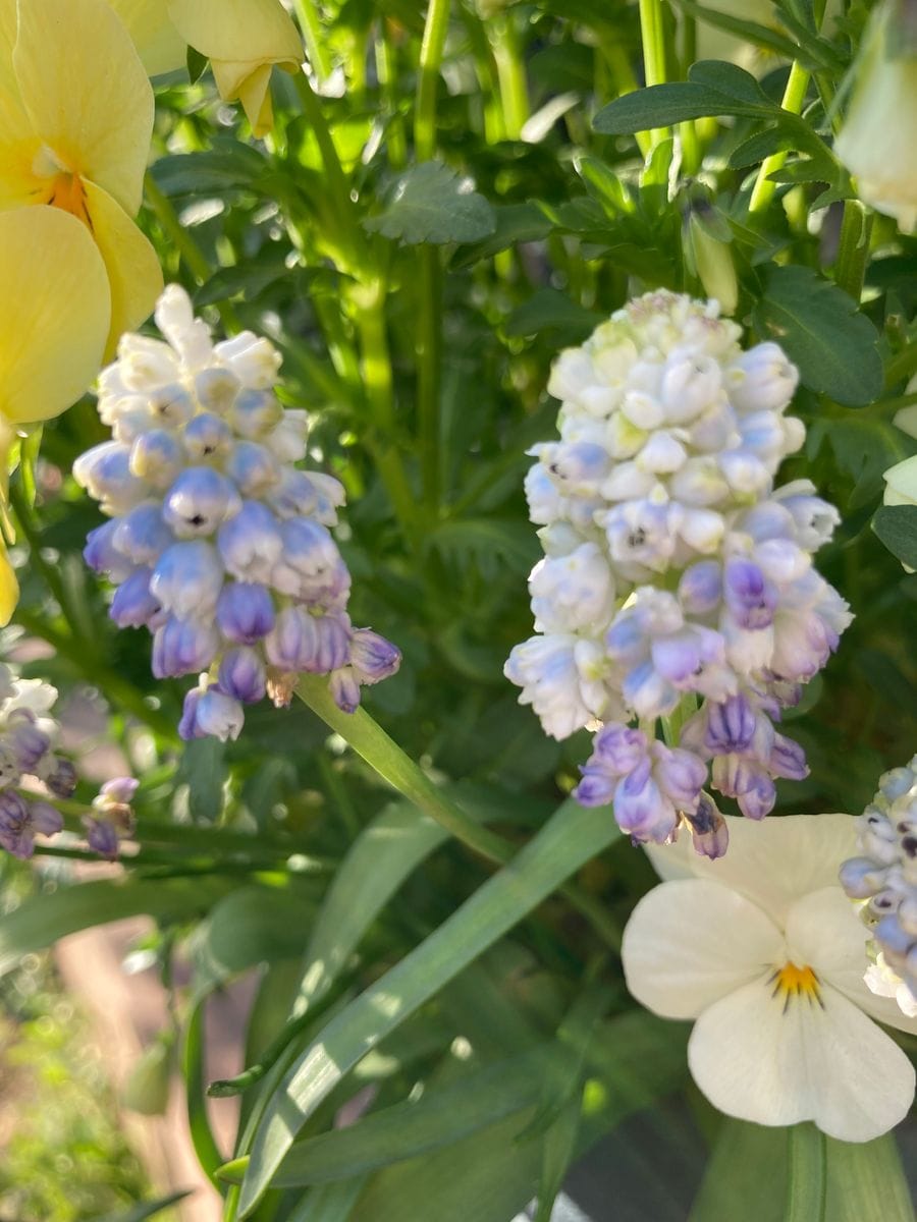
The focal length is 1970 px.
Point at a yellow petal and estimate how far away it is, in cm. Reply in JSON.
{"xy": [123, 264], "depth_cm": 19.4}
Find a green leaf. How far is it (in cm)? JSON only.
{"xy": [423, 978], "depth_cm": 20.3}
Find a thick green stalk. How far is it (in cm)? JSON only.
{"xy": [433, 795], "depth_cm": 18.9}
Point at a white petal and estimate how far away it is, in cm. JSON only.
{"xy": [781, 857], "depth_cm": 20.6}
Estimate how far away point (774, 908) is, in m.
0.211
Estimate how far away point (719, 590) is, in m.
0.153
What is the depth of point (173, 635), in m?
0.157
